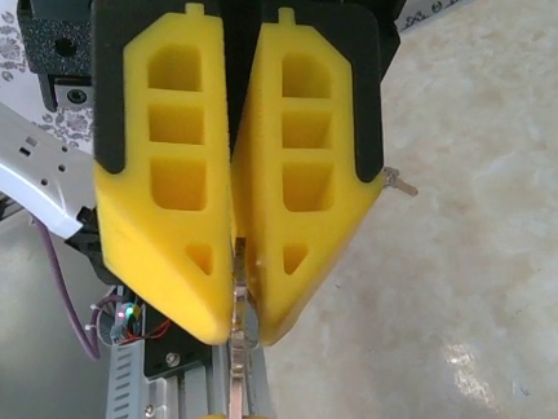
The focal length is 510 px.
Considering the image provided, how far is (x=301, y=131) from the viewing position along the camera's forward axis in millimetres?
108

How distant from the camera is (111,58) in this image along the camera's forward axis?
0.317 ft

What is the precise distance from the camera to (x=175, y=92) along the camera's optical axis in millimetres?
98

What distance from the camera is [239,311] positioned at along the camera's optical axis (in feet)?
0.31

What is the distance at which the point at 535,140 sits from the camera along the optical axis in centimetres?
45.6

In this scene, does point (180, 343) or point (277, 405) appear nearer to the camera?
point (277, 405)

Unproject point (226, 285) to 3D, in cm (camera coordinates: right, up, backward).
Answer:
(-1.0, -1.4, -9.2)

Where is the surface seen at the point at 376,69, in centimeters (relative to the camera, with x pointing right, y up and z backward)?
(2.0, 2.9, -11.2)

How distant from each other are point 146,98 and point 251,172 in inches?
1.04

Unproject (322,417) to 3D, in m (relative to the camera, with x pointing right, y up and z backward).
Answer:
(0.032, -0.155, -0.373)

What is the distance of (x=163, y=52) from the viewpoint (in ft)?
0.33

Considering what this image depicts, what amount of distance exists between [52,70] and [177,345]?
1.197 ft

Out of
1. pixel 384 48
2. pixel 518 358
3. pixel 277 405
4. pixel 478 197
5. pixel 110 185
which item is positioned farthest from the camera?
pixel 478 197

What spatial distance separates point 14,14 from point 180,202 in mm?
604

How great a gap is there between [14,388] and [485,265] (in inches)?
19.69

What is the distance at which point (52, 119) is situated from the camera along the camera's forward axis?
705mm

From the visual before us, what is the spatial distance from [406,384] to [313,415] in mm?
72

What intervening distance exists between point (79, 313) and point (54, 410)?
11.8cm

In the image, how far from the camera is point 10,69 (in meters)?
0.63

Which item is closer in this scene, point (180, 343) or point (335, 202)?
point (335, 202)

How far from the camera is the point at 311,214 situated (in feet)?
0.33

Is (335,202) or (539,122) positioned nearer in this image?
(335,202)

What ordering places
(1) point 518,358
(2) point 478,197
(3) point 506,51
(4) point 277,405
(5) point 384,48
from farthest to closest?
(3) point 506,51 > (2) point 478,197 > (4) point 277,405 > (1) point 518,358 > (5) point 384,48
